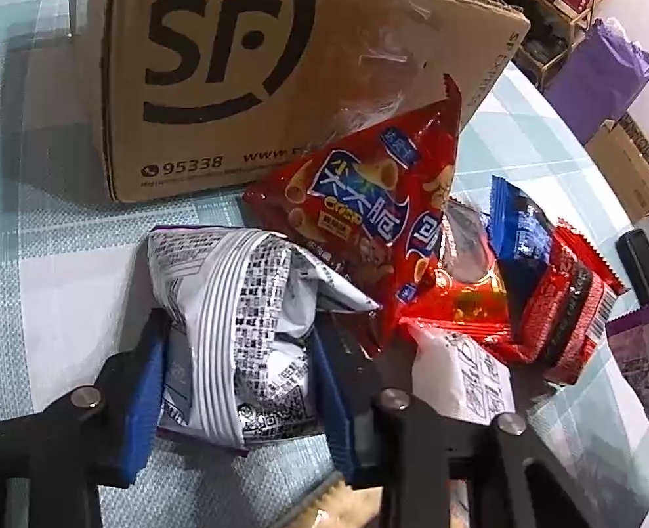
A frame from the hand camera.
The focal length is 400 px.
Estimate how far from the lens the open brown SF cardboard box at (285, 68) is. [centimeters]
Around 12.4cm

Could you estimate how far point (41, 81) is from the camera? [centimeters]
Around 16.1cm

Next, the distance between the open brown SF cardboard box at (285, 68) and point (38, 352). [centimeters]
Around 12.9cm

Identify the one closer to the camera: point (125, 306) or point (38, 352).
Point (38, 352)

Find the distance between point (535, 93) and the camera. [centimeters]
Around 39.2cm

